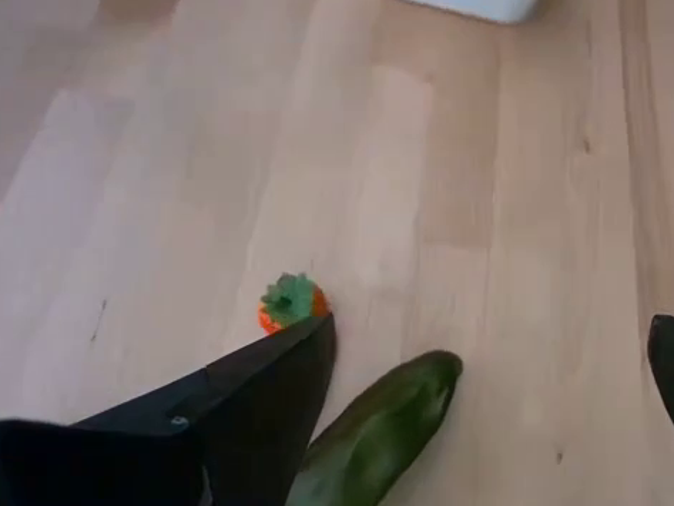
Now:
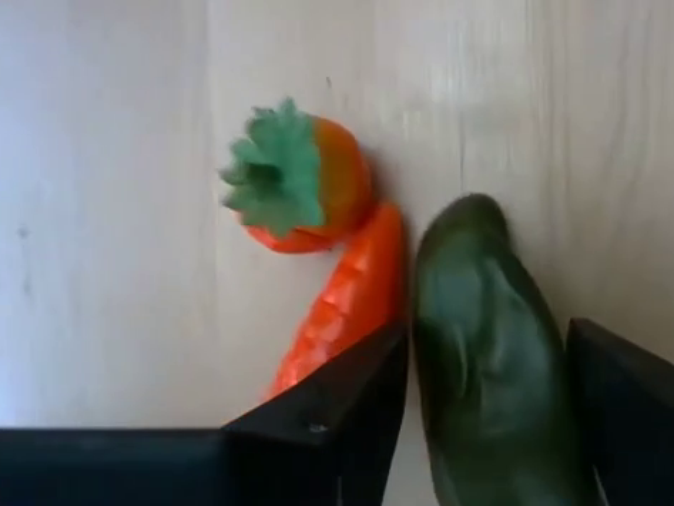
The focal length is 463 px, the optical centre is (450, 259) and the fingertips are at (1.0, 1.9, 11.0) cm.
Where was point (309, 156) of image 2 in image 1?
[308, 297]
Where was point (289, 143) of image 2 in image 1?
[298, 291]
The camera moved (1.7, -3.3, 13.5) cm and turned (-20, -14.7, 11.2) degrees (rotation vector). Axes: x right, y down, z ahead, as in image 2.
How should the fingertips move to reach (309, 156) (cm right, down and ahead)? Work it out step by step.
Same point in image 1: (308, 297)
Lens distortion: small
With the camera's turn undone = (308, 297) rotated by (20, 14.7, -11.2) degrees = (423, 150)
Shift in x = 423 - 309 = 114 px
Pixels from centre = 423 - 450 = -27 px
Depth = (focal length * move right - pixels from centre * move ahead) / shift = (463 * 1.7 - (-27) * 13.5) / 114 = (787.1 - (-364.5)) / 114 = 1151.6 / 114 = 10.1 cm
Right of the camera = (x - centre x) * depth / focal length = (309 - 450) * 10.1 / 463 = -3.1 cm
Down from the camera = (y - centre y) * depth / focal length = (156 - 259) * 10.1 / 463 = -2.2 cm
Offset = (right, down, depth) - fingertips = (-3.1, -2.2, 10.1) - (1.0, 1.9, 11.0) = (-4.1, -4.1, -0.9) cm
If I closed now, would that point be between the fingertips? no
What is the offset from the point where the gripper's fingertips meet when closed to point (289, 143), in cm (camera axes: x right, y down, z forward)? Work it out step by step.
Same point in image 1: (298, 291)
Lens distortion: small
With the camera's turn undone = (298, 291) rotated by (20, 14.7, -11.2) degrees = (413, 146)
Shift in x = 413 - 289 = 124 px
Pixels from centre = 413 - 450 = -37 px
Depth = (focal length * move right - pixels from centre * move ahead) / shift = (463 * 1.7 - (-37) * 13.5) / 124 = (787.1 - (-499.5)) / 124 = 1286.6 / 124 = 10.4 cm
Right of the camera = (x - centre x) * depth / focal length = (289 - 450) * 10.4 / 463 = -3.6 cm
Down from the camera = (y - centre y) * depth / focal length = (143 - 259) * 10.4 / 463 = -2.6 cm
Offset = (right, down, depth) - fingertips = (-3.6, -2.6, 10.4) - (1.0, 1.9, 11.0) = (-4.6, -4.5, -0.6) cm
If I closed now, would that point be between the fingertips? no
